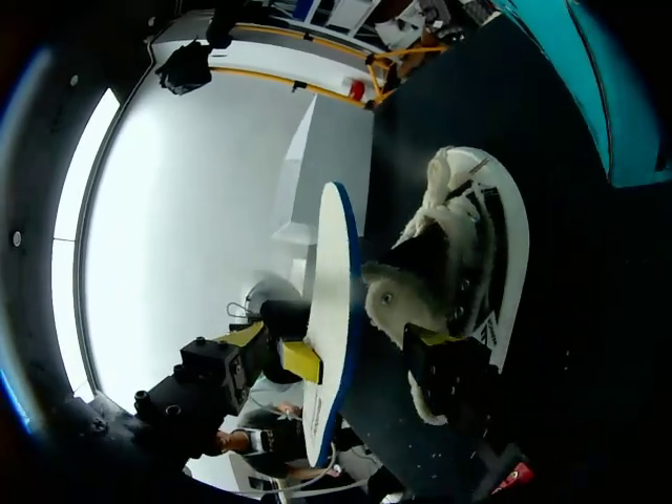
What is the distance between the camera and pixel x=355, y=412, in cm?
33.3 cm
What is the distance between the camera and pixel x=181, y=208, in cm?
125.4 cm
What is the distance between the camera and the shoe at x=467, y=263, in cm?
12.3 cm
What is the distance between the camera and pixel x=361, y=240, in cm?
42.2 cm
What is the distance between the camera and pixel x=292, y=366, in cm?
15.1 cm
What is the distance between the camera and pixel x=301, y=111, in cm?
161.2 cm
